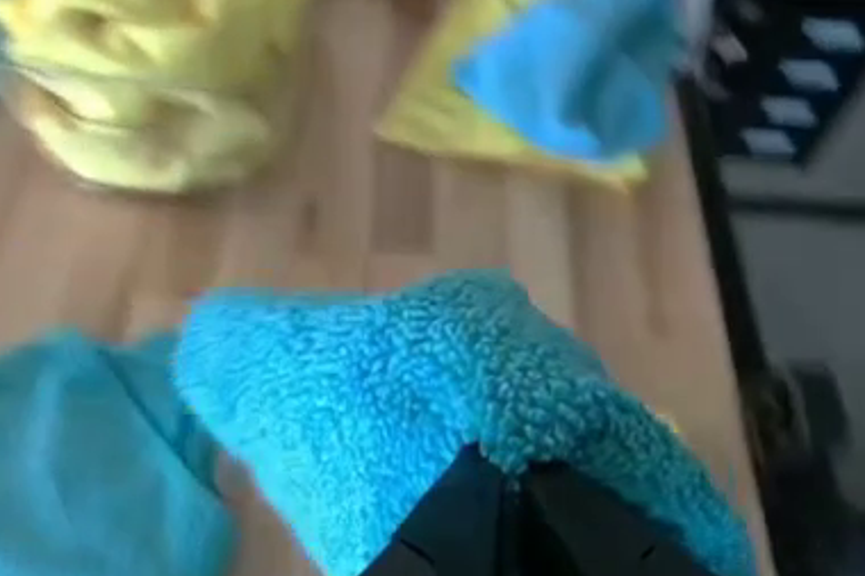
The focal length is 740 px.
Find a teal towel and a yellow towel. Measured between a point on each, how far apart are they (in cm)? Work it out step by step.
Teal towel: at (565, 76), depth ≈ 48.1 cm
Yellow towel: at (433, 121), depth ≈ 53.0 cm
Gap in the image plane ≈ 8.8 cm
Depth gap = 53.0 - 48.1 = 4.9 cm
Total distance = sqrt(gap in the image plane^2 + depth gap^2) = sqrt(8.8^2 + 4.9^2) = 10.1 cm
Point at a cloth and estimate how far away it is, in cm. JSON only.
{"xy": [89, 524], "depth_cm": 34.8}
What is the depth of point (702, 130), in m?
0.556
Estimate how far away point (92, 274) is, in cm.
44.7
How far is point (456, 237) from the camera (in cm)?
48.4
